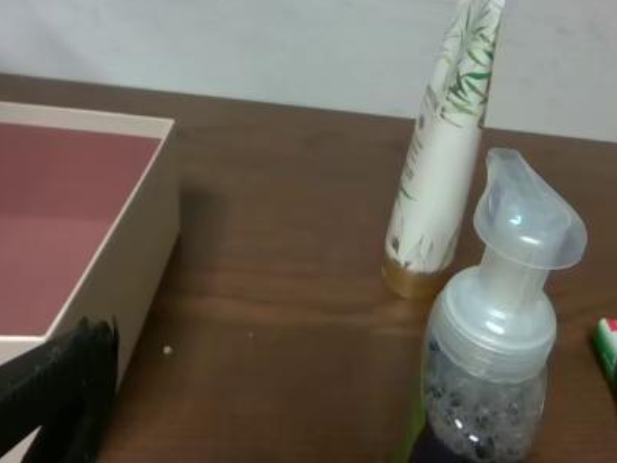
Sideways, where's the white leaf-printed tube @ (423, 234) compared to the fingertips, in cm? Best guess: 3.6 centimeters to the right.
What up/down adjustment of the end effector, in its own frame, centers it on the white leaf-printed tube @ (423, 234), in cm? Shift 9.6 centimeters down.
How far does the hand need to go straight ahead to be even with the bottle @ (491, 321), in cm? Approximately 6.0 centimeters.
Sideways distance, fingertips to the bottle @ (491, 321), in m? Approximately 0.041 meters to the right.
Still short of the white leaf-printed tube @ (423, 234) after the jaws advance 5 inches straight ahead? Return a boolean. true
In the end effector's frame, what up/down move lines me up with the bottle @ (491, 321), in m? The gripper should go 0.040 meters down.
